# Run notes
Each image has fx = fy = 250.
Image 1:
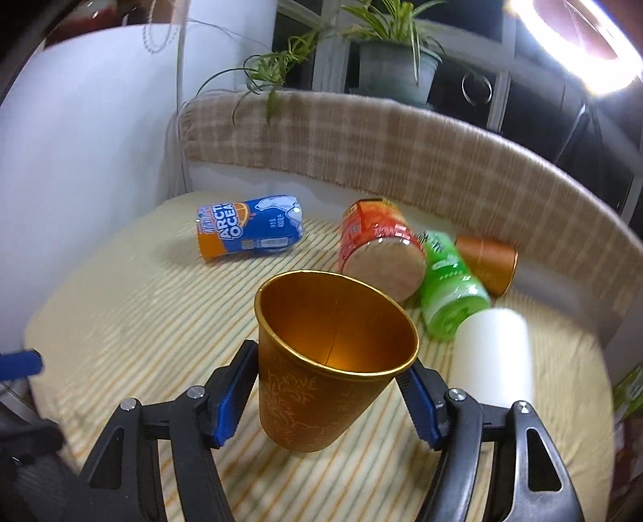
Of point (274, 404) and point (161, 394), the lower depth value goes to point (274, 404).
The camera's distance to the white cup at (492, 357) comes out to 135 millimeters.
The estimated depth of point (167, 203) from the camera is 402 millimeters.
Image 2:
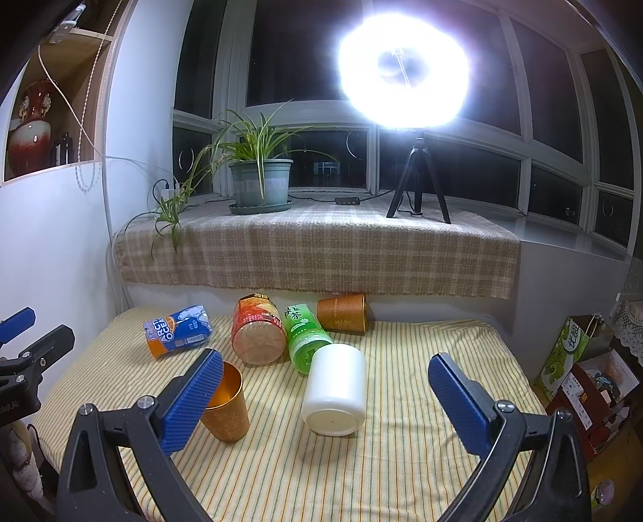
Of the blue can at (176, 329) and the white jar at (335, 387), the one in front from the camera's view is the white jar.
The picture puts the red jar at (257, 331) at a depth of 338 millimeters.
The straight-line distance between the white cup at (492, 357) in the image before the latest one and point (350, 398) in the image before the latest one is 119 millimeters.
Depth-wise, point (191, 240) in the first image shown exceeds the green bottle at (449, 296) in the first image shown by 120 millimeters.
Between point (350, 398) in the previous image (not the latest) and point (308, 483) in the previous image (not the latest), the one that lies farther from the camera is point (308, 483) in the previous image (not the latest).
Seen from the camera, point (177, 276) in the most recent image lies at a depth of 483 millimeters.
